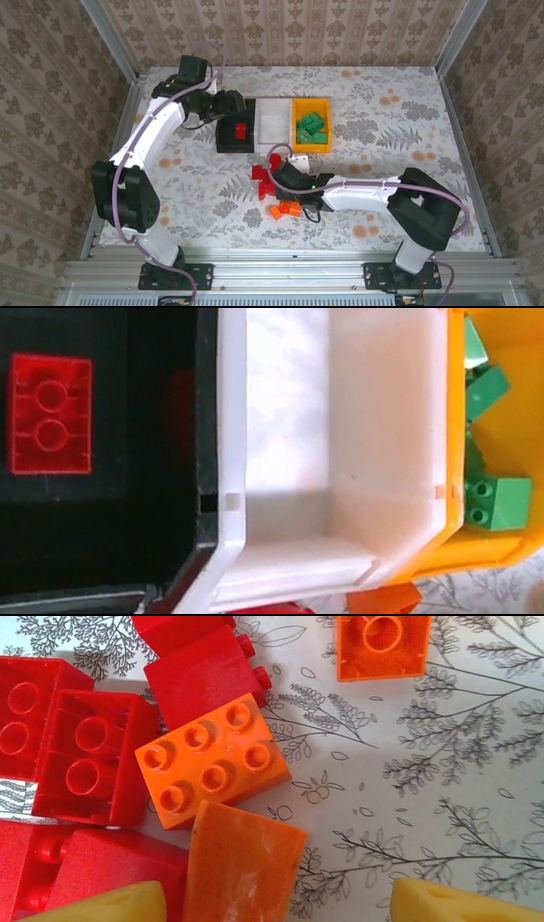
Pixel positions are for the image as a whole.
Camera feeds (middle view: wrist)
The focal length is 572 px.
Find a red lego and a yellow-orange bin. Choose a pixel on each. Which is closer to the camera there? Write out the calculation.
Red lego: pixel (50, 412), depth ≈ 23.5 cm
Yellow-orange bin: pixel (538, 333), depth ≈ 34.4 cm
Compare the depths: 23.5 < 34.4
Answer: red lego
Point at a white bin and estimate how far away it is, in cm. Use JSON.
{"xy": [282, 523], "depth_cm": 31.6}
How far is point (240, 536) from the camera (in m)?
0.216
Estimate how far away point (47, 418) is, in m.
0.235
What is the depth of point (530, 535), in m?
0.348
